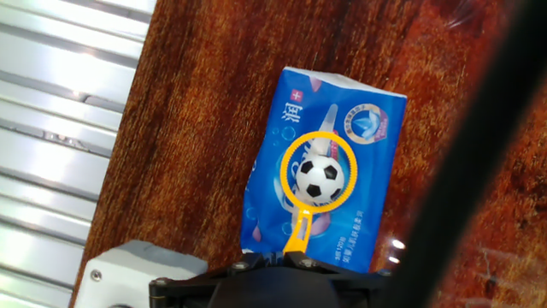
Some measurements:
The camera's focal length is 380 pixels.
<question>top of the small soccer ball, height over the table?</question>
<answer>Approximately 5.7 centimetres.</answer>
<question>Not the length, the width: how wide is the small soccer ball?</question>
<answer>Approximately 3.4 centimetres.</answer>
